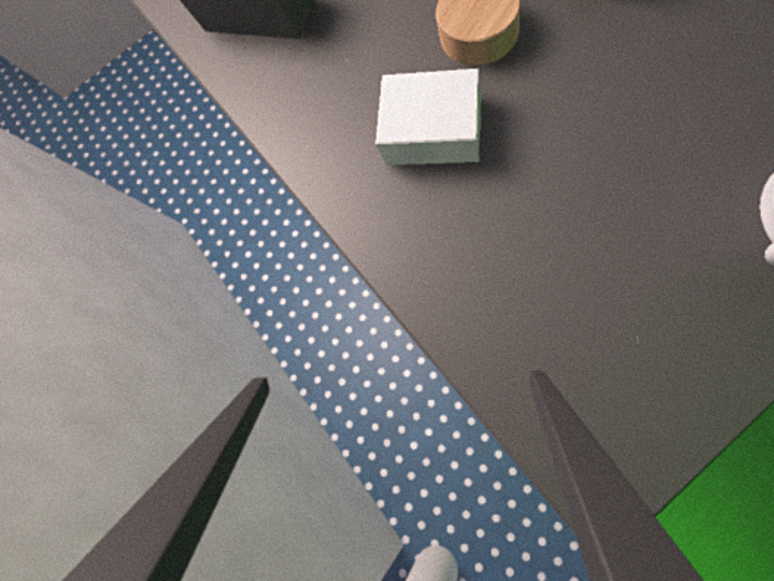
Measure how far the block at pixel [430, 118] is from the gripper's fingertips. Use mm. 163 millimeters
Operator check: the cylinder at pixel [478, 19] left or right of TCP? Right
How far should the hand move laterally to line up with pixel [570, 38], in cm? 10 centimeters right
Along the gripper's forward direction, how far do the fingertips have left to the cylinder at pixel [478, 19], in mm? 197 millimeters
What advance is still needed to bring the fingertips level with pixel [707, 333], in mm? 71 millimeters
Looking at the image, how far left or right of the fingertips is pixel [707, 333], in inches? 6 inches right
